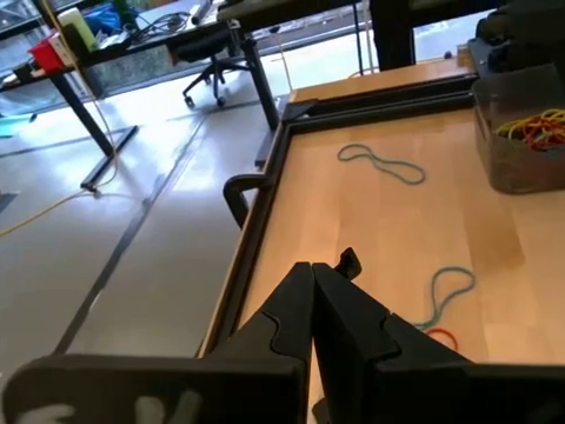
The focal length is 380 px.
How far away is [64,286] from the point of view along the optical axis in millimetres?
1926

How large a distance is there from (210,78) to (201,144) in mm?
915

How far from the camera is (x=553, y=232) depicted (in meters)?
0.39

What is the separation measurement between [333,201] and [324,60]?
8.577 ft

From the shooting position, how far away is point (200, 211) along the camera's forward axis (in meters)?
2.07

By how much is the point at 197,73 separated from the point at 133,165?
4.346 ft

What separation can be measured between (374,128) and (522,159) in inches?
9.53

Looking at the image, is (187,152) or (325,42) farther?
(325,42)

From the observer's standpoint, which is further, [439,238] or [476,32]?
[476,32]

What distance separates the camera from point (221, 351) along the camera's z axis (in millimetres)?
59

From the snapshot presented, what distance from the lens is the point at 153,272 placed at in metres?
1.82

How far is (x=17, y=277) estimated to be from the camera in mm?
2108

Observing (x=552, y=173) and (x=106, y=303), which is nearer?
(x=552, y=173)

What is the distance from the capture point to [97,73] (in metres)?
3.75

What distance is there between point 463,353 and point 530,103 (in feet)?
1.17

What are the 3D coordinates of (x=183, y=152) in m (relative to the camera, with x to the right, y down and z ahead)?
(-0.695, -0.413, 2.626)

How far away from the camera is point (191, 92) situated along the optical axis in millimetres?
3348

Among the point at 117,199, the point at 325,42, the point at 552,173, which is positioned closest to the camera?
the point at 552,173

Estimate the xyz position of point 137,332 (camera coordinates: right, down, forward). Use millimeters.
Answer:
(-615, 510, 1571)

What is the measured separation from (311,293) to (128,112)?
3.78 m

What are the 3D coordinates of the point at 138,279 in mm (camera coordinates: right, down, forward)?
(-701, 328, 1811)

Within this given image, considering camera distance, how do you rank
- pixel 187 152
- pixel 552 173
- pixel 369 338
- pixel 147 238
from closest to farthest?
pixel 369 338 → pixel 552 173 → pixel 147 238 → pixel 187 152

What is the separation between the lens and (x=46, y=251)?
7.258ft
